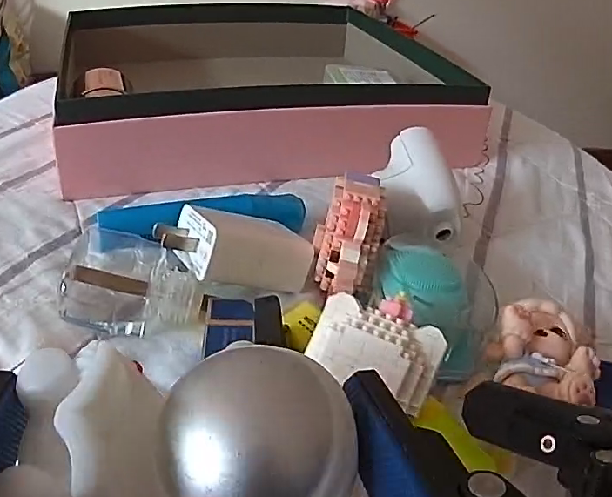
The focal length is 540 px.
Does the camera see the spot at column 203, row 422 from a shorter distance than the spot at column 323, row 211? Answer: Yes
Which of these is closer to the viewer: the spot at column 560, row 453 or the spot at column 104, row 282? Answer: The spot at column 560, row 453
Which is at less depth: the spot at column 232, row 164 or the spot at column 137, row 245? Answer: The spot at column 137, row 245
Please tell me the depth of the spot at column 425, row 16 as seen from the camera. Answer: 161.4 centimetres
